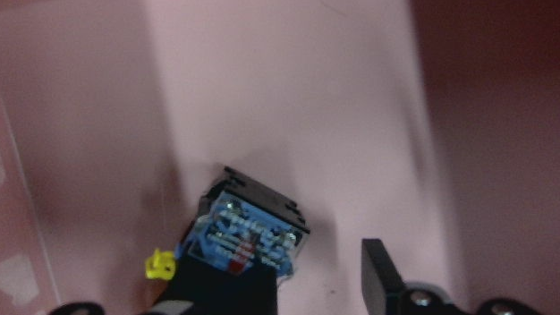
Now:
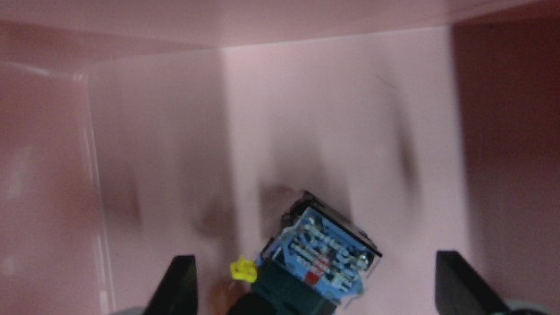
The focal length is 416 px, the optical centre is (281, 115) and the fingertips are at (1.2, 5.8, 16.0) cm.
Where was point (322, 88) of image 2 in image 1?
[261, 25]
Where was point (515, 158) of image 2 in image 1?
[480, 86]
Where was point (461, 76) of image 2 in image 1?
out of view
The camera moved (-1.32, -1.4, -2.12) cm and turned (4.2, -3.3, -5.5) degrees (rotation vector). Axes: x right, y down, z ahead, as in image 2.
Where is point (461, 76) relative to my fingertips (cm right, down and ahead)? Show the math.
In image 1: out of view, so can't triangulate
Depth ≈ 17.4 cm
Right of the camera = (x − centre x) × depth / focal length = (461 − 281) × 17.4 / 416 = 7.5 cm
Down from the camera = (y − centre y) × depth / focal length = (76 − 115) × 17.4 / 416 = -1.6 cm
Offset = (right, down, depth) − fingertips = (7.5, -1.6, 17.4) − (1.2, 5.8, 16.0) = (6.3, -7.4, 1.4) cm
Would the fingertips close on that exact spot? no
